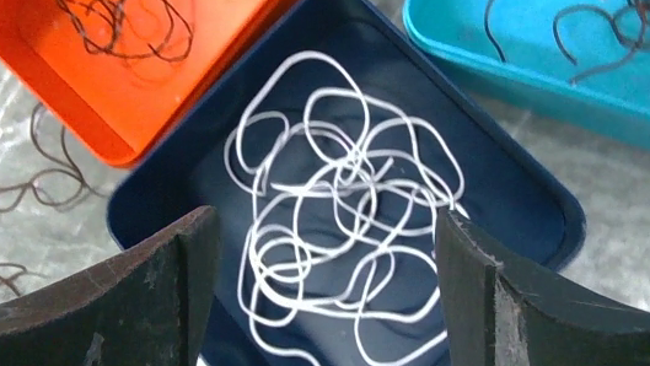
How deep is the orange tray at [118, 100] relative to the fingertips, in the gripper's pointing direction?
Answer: 17.5 cm
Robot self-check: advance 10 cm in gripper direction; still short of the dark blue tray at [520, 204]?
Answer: No
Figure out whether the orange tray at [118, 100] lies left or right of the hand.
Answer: Left
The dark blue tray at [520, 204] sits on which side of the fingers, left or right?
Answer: Right
